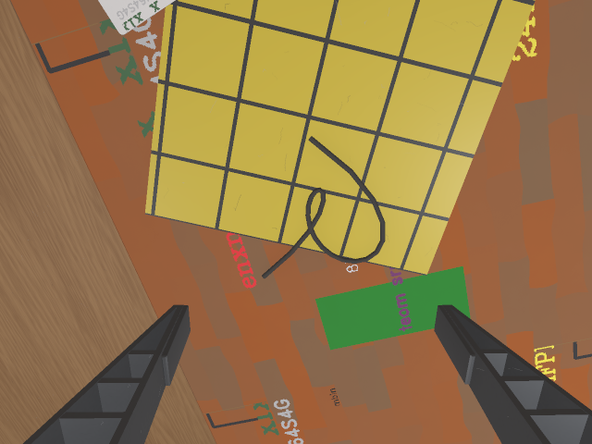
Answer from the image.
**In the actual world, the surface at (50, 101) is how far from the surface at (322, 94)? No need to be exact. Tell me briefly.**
About 123 centimeters.

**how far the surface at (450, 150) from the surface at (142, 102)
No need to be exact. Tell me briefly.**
Close to 26 centimeters.

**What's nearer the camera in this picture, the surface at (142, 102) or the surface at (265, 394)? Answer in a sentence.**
The surface at (142, 102) is in front.

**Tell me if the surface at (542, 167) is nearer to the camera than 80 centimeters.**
Yes.

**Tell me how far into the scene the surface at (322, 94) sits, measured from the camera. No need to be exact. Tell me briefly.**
33 centimeters.

